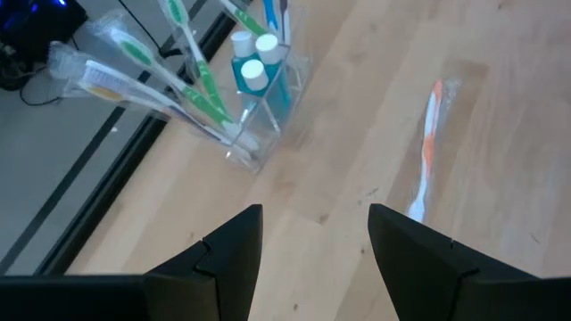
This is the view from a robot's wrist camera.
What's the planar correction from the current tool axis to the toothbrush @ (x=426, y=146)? You'd move 0.139 metres to the right and 0.034 metres down.
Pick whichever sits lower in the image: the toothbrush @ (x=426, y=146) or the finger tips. In the image, the finger tips appear lower than the toothbrush @ (x=426, y=146).
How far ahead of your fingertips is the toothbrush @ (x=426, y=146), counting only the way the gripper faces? About 0.202 metres, forward only.
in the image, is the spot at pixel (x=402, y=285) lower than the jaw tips Yes.
